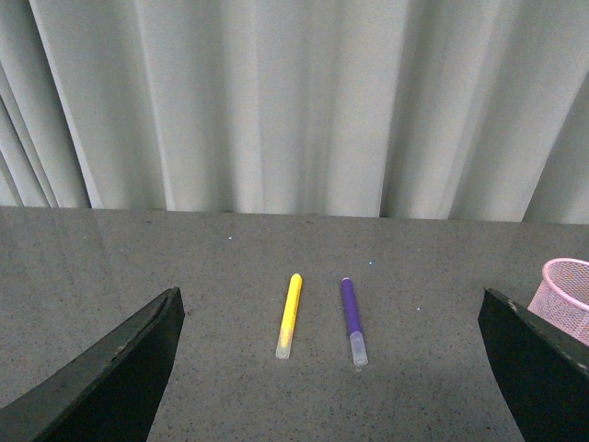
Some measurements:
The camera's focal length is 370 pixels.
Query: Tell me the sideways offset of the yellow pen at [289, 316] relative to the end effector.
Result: left by 1.5 centimeters
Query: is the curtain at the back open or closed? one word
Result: Closed
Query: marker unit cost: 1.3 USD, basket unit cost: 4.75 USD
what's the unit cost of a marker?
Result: 1.3 USD
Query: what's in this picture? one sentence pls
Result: Two capped markers, one yellow and one purple, lie on a dark grey speckled surface between black gripper fingers, with a pink mesh basket at the right edge and a pale curtain behind.
